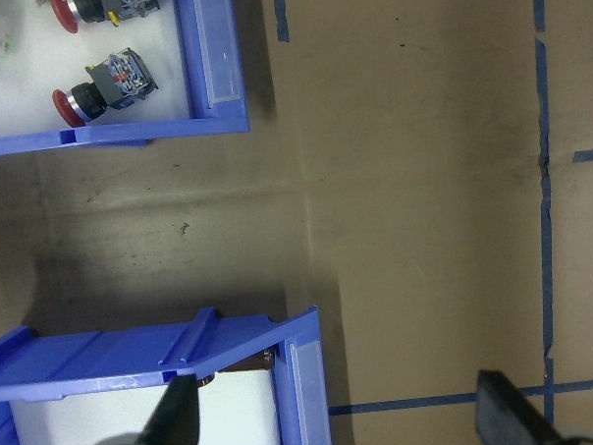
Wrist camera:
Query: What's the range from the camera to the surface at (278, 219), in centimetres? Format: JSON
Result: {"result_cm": 44.4}
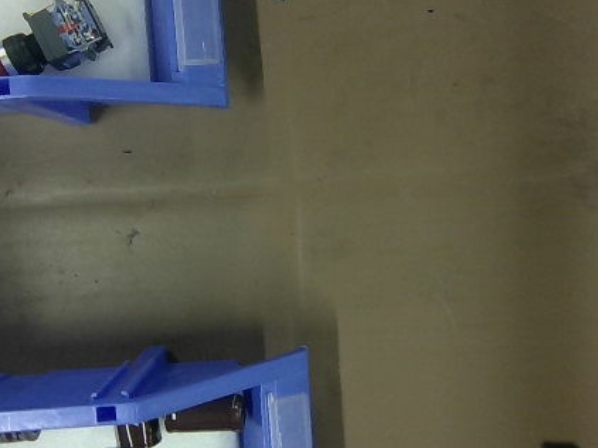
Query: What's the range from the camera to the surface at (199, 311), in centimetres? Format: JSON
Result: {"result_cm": 47.9}
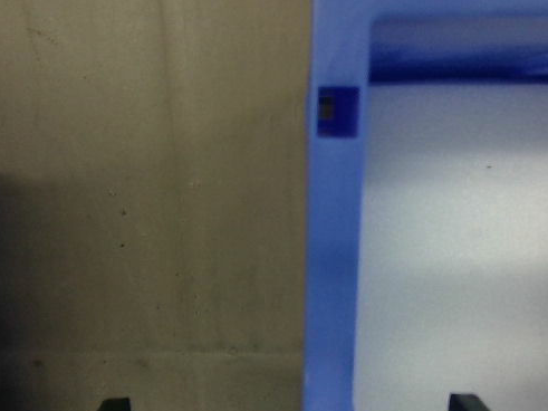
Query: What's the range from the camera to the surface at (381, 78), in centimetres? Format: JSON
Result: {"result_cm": 21.0}
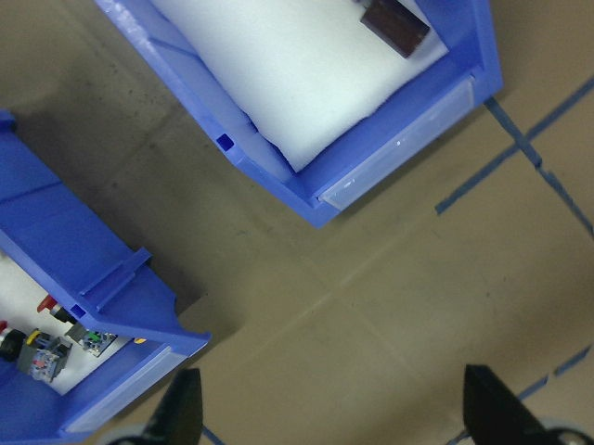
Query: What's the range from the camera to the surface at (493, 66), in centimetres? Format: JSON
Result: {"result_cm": 32.8}
